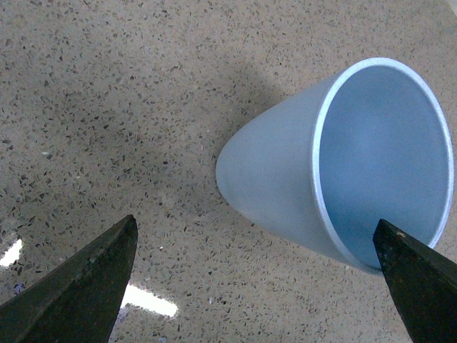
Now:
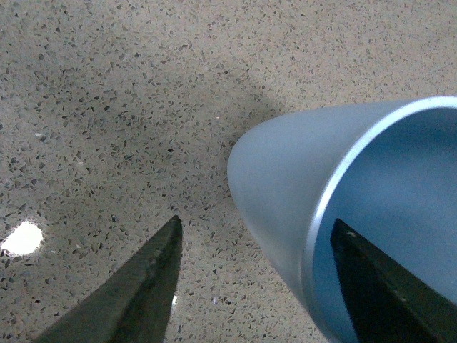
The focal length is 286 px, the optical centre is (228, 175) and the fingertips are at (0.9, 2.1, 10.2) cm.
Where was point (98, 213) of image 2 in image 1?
[101, 222]
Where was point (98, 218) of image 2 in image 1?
[100, 227]
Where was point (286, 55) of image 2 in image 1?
[270, 71]
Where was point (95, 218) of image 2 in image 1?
[98, 227]
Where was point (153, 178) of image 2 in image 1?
[150, 188]
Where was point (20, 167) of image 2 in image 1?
[29, 183]
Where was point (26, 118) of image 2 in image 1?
[34, 138]
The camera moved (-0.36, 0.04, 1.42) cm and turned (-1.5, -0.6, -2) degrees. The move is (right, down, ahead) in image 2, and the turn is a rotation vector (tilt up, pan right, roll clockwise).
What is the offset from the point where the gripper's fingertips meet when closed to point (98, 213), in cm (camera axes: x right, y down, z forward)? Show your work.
In image 1: (101, 222)
Lens distortion: small
Without the rotation = (101, 222) rotated by (1.5, 0.6, 2) degrees = (104, 210)
Parallax in x = 104 - 98 = 6 px, too small to triangulate
Depth by eye ≈ 13.7 cm
Right of the camera = (x - centre x) * depth / focal length = (98 - 228) * 13.7 / 286 = -6.2 cm
Down from the camera = (y - centre y) * depth / focal length = (213 - 175) * 13.7 / 286 = 1.8 cm
From the fingertips = (right, down, depth) - fingertips = (-6.2, 1.8, 13.7) - (0.9, 2.1, 10.2) = (-7.1, -0.3, 3.5) cm
Between the fingers? no
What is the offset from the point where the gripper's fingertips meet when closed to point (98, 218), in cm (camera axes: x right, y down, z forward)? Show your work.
In image 1: (100, 227)
Lens distortion: small
Without the rotation = (100, 227) rotated by (1.5, 0.6, 2) degrees = (103, 215)
Parallax in x = 103 - 98 = 5 px, too small to triangulate
Depth by eye ≈ 13.7 cm
Right of the camera = (x - centre x) * depth / focal length = (98 - 228) * 13.7 / 286 = -6.2 cm
Down from the camera = (y - centre y) * depth / focal length = (218 - 175) * 13.7 / 286 = 2.1 cm
From the fingertips = (right, down, depth) - fingertips = (-6.2, 2.1, 13.7) - (0.9, 2.1, 10.2) = (-7.1, 0.0, 3.5) cm
Between the fingers? no
